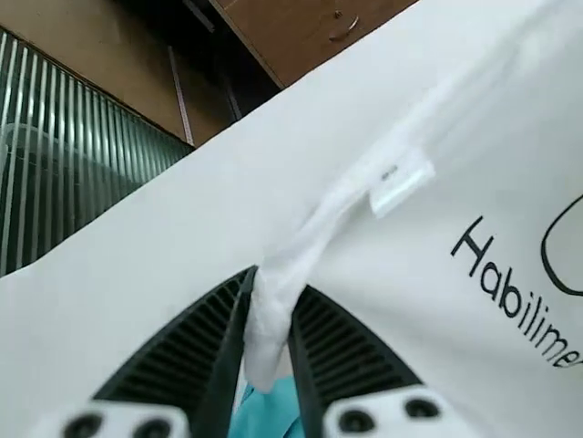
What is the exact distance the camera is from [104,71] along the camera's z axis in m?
1.309

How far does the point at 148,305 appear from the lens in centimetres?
40.3

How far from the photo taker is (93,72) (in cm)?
125.9

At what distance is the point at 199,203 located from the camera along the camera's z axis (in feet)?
1.388

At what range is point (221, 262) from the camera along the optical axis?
38.0 centimetres

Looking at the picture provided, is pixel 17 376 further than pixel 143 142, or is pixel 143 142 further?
pixel 143 142

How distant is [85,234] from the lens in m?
0.497

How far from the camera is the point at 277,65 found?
1.566 meters

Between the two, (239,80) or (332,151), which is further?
(239,80)

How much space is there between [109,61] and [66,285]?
1.114 m

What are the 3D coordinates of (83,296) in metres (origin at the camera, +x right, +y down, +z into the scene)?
(-0.231, 0.086, 0.456)

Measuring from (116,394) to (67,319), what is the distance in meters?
0.437

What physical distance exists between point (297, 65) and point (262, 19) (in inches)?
8.78

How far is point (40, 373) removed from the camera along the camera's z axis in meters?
0.443

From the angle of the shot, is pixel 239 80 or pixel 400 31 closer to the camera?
pixel 400 31

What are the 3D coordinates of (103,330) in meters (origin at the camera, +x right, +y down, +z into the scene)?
(-0.193, 0.115, 0.421)

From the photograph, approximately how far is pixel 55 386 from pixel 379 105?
42.6 cm

